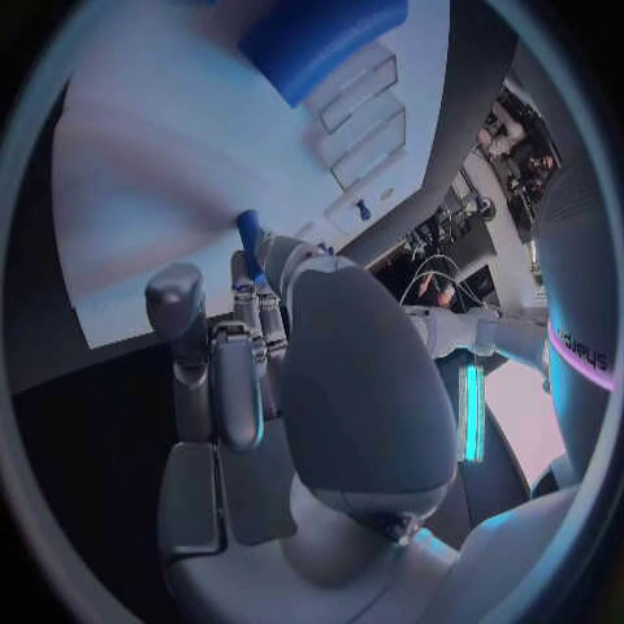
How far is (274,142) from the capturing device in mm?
86

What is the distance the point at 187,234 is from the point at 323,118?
108 millimetres

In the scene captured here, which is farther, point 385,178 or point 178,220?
point 385,178

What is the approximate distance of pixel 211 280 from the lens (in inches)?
6.74

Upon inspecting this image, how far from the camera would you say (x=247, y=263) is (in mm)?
123

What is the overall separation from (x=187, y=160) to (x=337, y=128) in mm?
86

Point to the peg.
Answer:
[250,242]

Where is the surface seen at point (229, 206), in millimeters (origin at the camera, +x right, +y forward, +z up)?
(-55, 108, 60)

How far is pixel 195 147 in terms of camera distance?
6.2cm

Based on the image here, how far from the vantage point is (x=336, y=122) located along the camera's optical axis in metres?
0.080

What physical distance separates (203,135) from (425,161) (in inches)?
10.74

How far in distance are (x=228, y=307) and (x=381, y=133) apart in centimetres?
26.5

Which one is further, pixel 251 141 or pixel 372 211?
pixel 372 211

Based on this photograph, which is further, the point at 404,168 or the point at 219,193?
the point at 404,168

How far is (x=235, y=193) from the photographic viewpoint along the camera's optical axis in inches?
4.04

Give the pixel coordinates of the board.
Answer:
(156,170)

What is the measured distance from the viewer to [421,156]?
0.167 m

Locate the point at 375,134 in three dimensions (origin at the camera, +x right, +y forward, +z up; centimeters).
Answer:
(4.8, 9.5, 10.1)

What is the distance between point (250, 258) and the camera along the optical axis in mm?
121
